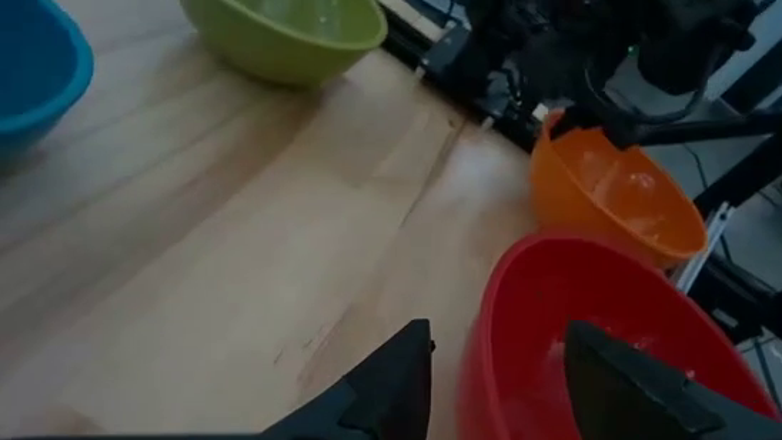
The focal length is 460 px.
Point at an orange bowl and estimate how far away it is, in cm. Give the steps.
Position in the image: (661, 223)
Edges: (532, 160), (707, 238)
Size in pixels = √((707 − 532)² + (238 − 160)²) = 192 px
Real size ≈ 21.4 cm
Distance = focal length × real size ÷ size in pixels = 460 × 21.4 ÷ 192 = 51.3 cm
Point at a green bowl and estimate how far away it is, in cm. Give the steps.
Position in the image: (293, 40)
Edges: (207, 43), (380, 43)
Size in pixels = 380 − 207 = 173 px
Real size ≈ 14.3 cm
Distance = focal length × real size ÷ size in pixels = 460 × 14.3 ÷ 173 = 38.0 cm
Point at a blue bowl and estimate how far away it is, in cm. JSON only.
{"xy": [46, 56], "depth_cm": 25.5}
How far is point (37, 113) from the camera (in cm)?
21.6
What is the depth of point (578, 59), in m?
0.393
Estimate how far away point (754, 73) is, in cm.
479.5
